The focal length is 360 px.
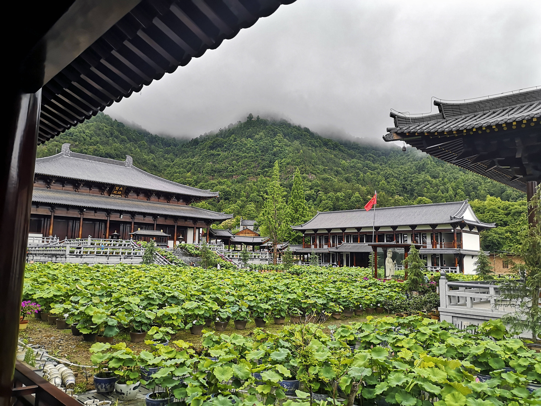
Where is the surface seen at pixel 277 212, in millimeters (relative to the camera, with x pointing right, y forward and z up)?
(539, 28406, -790)

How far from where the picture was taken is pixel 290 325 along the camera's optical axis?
6.40 m

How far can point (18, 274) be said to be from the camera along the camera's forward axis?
2.12 metres

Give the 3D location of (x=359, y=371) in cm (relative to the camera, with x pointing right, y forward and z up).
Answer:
(82, 329, -155)

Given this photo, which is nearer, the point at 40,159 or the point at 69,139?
the point at 40,159

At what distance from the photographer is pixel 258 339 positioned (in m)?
4.76

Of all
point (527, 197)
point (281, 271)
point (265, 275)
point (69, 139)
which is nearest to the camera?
point (527, 197)

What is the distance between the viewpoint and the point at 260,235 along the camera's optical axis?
174ft

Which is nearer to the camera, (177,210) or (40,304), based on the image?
(40,304)

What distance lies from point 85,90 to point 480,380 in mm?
4921

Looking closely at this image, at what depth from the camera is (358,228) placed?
35812 mm

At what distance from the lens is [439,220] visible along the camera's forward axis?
101 feet

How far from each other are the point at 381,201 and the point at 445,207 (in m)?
33.1

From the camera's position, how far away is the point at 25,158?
218cm

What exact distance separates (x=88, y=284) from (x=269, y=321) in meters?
4.51

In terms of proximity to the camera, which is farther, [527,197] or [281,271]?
[281,271]

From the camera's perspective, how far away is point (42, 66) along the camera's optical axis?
2041 mm

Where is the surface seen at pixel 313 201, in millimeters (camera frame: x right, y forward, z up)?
(9102, 75688, 276)

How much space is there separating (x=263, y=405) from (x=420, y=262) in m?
11.5

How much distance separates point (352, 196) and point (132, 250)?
54632 mm

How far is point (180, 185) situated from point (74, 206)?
12.9 m

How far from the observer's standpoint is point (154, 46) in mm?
2195

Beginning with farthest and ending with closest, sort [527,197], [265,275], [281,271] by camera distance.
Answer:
[281,271] → [265,275] → [527,197]
